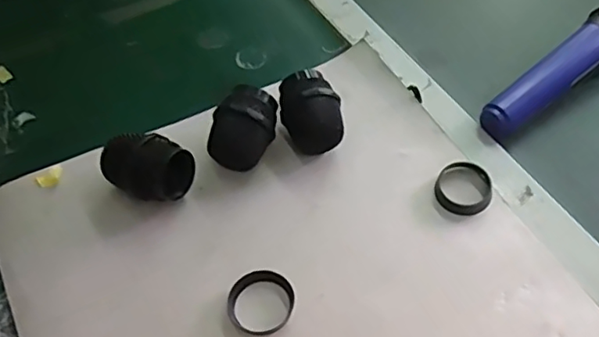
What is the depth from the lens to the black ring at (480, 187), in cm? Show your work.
Edges: (434, 188), (492, 188)
True span parallel to the image plane ≈ 4.5 cm
Apparent span = 492 - 434 = 58 px
Focal length ≈ 580 px
Depth = focal length × true span / apparent span = 580 × 4.5 / 58 = 45.0 cm
